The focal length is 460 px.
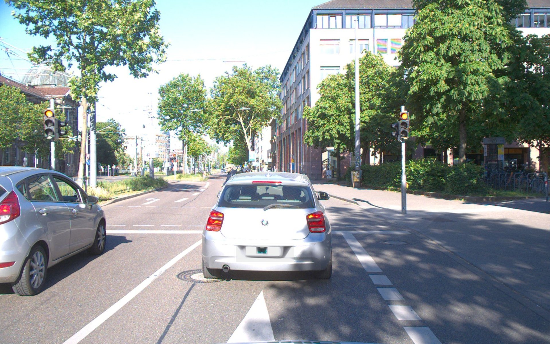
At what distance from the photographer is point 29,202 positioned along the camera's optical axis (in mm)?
5435

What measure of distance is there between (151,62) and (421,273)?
15.2 meters

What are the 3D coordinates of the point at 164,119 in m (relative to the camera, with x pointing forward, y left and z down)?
(61.91, 15.34, -6.29)

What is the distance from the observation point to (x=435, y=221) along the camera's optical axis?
13.1 meters

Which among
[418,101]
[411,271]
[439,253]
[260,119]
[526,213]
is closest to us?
[411,271]

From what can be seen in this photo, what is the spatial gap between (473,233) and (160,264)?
23.3ft

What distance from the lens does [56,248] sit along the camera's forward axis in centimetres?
581

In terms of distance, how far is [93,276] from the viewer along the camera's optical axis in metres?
6.40

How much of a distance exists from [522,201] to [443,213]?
188 inches

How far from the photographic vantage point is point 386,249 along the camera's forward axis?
8.67m

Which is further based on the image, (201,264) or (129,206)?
(129,206)

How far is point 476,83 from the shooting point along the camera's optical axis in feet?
67.2

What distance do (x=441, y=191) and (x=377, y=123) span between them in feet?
48.5

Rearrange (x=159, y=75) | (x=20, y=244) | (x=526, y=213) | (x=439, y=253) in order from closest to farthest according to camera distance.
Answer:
(x=20, y=244) < (x=439, y=253) < (x=526, y=213) < (x=159, y=75)

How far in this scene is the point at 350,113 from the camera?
39860mm

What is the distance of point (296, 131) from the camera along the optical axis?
75.7 metres

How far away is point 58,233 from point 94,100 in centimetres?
1588

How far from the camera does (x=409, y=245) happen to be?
29.9 ft

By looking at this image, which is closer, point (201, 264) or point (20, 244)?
point (20, 244)

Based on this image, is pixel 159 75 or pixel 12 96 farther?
pixel 12 96

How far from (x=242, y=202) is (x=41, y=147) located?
81.4 m

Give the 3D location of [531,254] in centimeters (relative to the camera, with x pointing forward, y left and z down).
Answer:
(790, -431, 139)

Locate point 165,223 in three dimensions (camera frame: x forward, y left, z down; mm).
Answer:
(12700, 3142, 1408)
